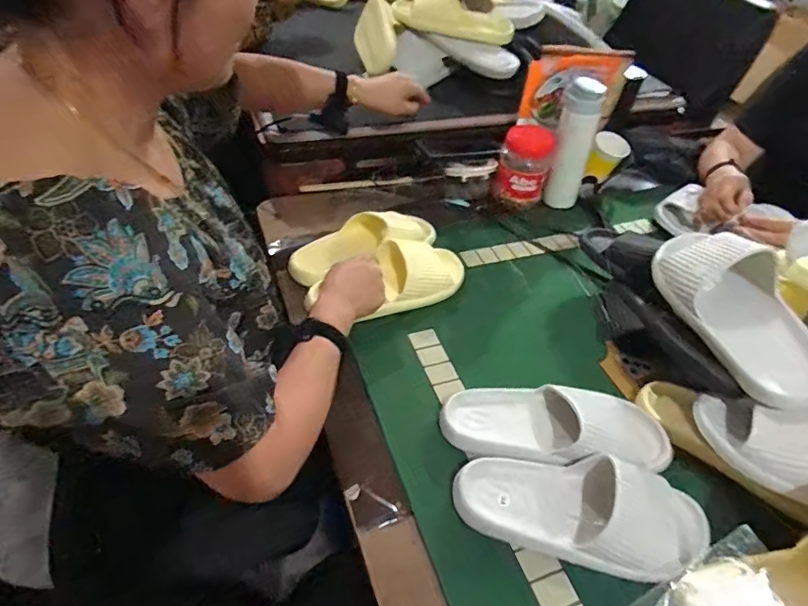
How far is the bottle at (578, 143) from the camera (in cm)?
95.1
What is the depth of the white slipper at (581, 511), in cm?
52.4
